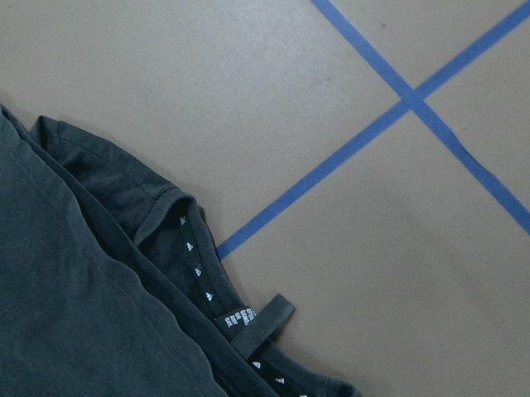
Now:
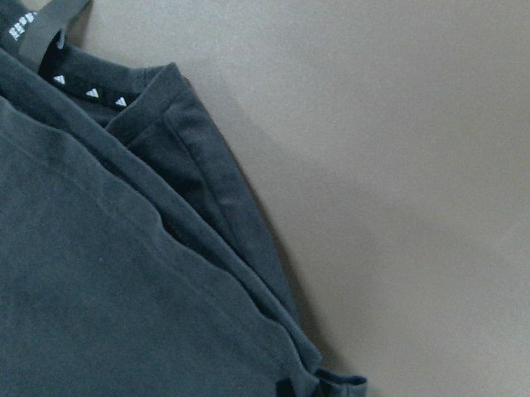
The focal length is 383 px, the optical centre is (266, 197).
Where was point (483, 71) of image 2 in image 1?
out of view
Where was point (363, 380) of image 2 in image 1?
out of view
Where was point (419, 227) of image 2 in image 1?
out of view
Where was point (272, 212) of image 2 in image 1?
out of view
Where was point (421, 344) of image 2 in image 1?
out of view
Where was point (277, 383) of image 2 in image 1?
out of view
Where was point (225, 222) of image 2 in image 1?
out of view
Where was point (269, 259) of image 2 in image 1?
out of view
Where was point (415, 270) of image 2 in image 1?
out of view
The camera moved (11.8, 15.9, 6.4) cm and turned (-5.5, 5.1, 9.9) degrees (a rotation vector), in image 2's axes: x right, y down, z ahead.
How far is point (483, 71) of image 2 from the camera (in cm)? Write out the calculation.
Same point in image 1: out of view, so can't triangulate
Depth ≈ 18.1 cm
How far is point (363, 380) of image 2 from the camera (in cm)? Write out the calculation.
Same point in image 1: out of view, so can't triangulate
Depth ≈ 17.0 cm
